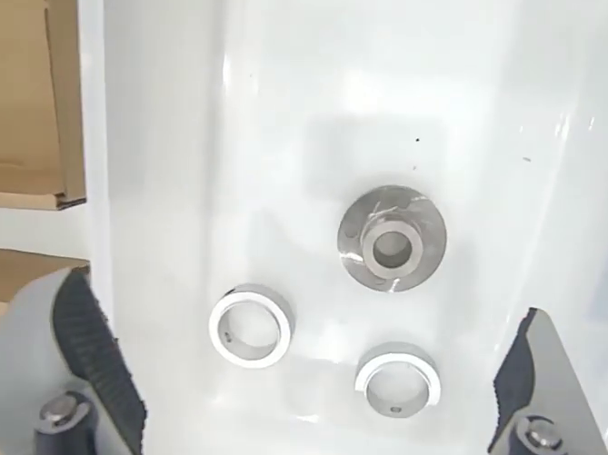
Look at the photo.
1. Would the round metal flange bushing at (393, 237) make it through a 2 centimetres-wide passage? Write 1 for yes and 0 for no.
0
